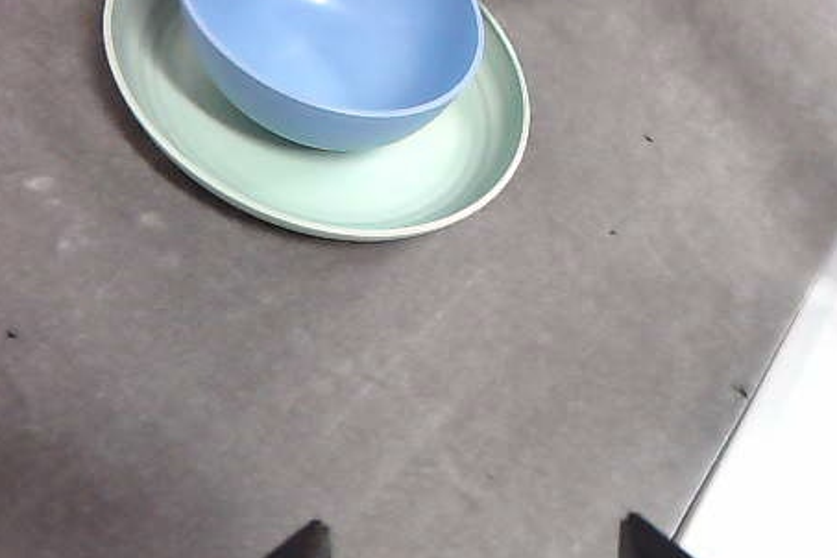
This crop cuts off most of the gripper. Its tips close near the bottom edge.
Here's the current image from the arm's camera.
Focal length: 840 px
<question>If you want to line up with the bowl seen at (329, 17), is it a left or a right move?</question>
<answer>left</answer>
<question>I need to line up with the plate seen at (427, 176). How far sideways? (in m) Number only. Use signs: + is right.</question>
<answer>-0.026</answer>
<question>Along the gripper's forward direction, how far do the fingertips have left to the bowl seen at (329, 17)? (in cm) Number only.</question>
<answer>35.6</answer>
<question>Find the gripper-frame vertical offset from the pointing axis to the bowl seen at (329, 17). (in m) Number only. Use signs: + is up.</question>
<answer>0.076</answer>
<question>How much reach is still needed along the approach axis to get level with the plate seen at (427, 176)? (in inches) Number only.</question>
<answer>12.3</answer>
